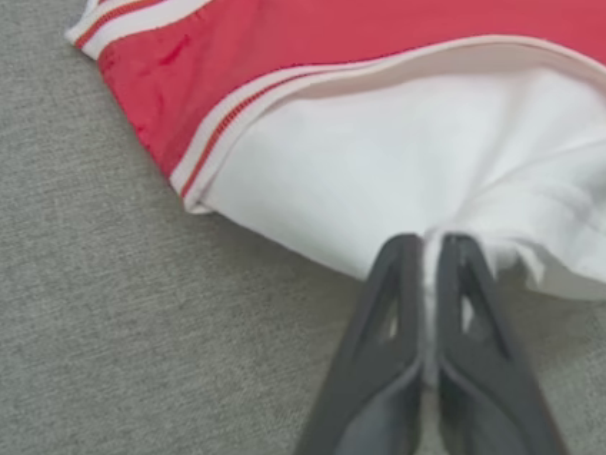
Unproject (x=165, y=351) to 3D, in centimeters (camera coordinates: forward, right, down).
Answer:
(18.9, -3.5, 3.2)

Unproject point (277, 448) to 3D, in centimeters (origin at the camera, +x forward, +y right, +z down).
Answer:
(17.9, -0.6, 5.5)

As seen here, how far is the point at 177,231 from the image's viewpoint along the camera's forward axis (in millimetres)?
204

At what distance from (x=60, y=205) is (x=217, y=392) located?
0.232 ft

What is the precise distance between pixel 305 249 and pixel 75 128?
0.101m

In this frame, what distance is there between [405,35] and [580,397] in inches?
4.76

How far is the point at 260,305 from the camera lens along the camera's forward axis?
0.194 m

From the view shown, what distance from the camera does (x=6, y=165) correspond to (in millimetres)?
213

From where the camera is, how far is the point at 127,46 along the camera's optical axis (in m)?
0.227

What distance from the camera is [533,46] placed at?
0.555ft

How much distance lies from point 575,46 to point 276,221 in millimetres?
124

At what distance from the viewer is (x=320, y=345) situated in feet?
0.623

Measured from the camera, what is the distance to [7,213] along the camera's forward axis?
205 mm

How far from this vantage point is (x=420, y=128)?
158 millimetres

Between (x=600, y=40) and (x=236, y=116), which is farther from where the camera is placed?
(x=600, y=40)

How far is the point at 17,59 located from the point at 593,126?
0.177 meters

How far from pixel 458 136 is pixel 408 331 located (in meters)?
0.082

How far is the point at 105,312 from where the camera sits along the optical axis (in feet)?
0.633

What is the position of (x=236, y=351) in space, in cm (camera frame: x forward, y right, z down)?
(18.9, -1.7, 3.2)
